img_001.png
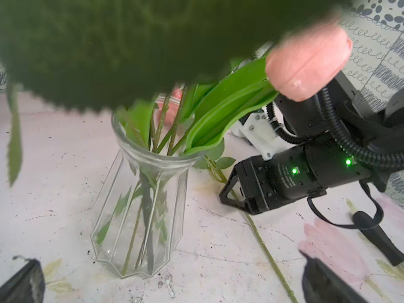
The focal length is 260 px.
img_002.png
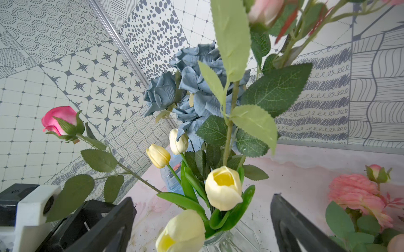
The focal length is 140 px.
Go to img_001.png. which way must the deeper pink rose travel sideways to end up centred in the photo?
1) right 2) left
2
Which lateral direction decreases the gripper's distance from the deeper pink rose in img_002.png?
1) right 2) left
2
